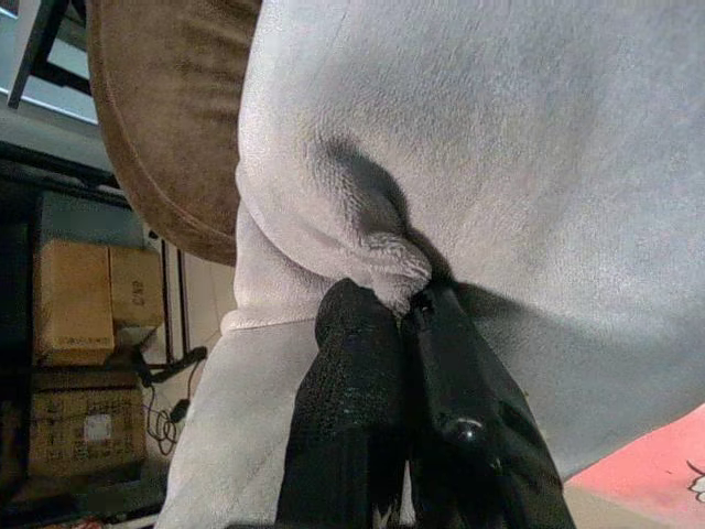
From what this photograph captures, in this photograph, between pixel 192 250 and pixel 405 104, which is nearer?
pixel 405 104

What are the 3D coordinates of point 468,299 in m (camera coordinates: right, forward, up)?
(0.022, 0.089, -0.007)

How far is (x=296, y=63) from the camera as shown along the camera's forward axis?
0.229ft

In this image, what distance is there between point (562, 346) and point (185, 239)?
60.3 cm

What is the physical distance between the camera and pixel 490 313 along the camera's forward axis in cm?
9.1

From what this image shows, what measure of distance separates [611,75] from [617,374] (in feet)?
0.21

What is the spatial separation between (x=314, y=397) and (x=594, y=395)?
0.234 ft

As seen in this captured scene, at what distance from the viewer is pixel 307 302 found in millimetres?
112

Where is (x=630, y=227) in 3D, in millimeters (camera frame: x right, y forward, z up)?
(47, 76, 6)

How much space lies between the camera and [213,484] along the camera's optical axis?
0.297 ft

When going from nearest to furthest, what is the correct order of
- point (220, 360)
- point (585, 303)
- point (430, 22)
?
1. point (430, 22)
2. point (585, 303)
3. point (220, 360)

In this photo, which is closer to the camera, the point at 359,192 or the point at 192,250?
the point at 359,192

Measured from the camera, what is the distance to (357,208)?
7.3 cm

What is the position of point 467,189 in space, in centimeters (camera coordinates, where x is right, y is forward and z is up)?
(1.9, 7.5, 1.2)

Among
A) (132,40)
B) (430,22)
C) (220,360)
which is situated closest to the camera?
(430,22)

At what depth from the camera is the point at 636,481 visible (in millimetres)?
419

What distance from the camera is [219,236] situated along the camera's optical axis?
62.2 cm

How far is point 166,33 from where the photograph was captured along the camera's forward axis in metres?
0.58

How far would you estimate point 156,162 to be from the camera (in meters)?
0.59

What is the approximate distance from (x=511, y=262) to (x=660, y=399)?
54mm

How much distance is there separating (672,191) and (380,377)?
0.05 metres

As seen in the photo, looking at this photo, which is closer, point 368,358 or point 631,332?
point 368,358

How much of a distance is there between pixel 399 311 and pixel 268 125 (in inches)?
1.48
